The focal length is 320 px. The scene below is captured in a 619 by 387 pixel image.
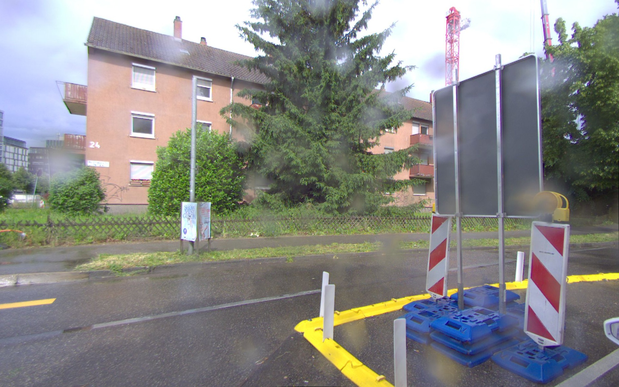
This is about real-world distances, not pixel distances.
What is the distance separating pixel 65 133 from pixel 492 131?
21.8 metres

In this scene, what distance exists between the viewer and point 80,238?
352 inches

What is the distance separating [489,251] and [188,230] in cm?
613

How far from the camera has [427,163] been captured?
100ft

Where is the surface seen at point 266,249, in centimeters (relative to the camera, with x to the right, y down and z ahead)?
(-118, 133, 816)

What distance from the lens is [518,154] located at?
11.1ft

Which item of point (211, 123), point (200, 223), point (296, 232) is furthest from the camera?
point (211, 123)

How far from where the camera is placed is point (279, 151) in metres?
13.7

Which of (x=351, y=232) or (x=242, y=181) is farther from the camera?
(x=242, y=181)

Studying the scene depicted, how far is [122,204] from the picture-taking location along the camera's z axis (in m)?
18.5

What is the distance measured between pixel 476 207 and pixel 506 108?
3.82 feet

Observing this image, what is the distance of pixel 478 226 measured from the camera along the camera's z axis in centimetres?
399

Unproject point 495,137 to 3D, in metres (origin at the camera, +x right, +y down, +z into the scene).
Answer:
(2.01, -0.61, 3.47)

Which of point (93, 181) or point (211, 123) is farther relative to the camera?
point (211, 123)

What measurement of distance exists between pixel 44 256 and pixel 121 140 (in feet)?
37.9

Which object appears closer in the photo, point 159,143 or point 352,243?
point 352,243

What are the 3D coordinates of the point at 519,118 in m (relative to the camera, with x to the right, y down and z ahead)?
(2.18, -0.78, 3.34)

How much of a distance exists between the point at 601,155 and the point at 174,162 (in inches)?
808

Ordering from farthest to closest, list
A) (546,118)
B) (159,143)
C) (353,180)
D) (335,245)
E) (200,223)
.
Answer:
(159,143) > (546,118) > (353,180) > (335,245) > (200,223)

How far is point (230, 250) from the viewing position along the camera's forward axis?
810 cm

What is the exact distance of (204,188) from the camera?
593 inches

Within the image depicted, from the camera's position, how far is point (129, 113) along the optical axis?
61.5ft

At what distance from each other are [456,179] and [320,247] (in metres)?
5.19
